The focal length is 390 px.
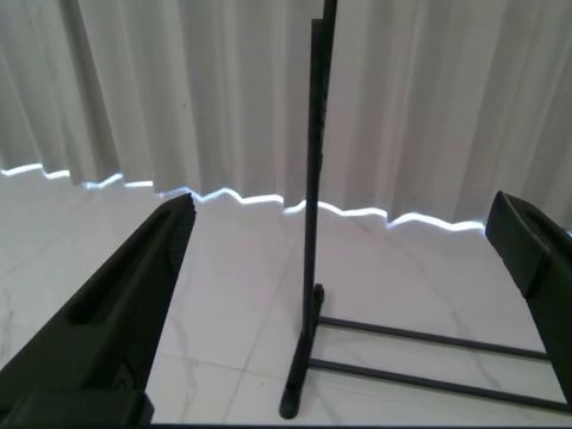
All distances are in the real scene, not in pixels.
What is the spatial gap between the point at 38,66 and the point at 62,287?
0.865m

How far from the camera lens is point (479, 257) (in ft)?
4.219

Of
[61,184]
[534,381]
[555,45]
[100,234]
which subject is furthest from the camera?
[61,184]

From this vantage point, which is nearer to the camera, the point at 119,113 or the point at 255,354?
the point at 255,354

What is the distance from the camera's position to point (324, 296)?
1.131 meters

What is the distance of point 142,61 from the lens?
136.6 centimetres

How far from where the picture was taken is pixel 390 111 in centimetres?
127.7

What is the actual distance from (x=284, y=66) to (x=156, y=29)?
1.456ft

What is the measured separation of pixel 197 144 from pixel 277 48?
1.520ft

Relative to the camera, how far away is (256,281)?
1.176 m

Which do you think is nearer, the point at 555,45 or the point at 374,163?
the point at 555,45

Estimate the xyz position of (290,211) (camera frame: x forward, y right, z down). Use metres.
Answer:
(1.493, 0.019, -0.011)

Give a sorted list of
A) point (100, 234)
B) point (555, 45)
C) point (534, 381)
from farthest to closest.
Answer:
point (100, 234) → point (555, 45) → point (534, 381)

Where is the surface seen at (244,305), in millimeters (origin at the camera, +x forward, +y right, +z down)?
(1094, -112, 255)

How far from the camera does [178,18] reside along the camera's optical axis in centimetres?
126.4

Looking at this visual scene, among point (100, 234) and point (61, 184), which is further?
point (61, 184)

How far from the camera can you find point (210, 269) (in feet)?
4.007

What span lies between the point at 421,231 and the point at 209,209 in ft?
2.617

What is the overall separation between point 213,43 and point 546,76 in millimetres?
1044

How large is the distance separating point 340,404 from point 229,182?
38.63 inches

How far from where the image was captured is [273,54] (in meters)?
1.263

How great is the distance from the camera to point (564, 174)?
1233 mm

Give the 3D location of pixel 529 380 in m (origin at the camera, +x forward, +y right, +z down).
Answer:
(0.886, 0.584, 0.399)
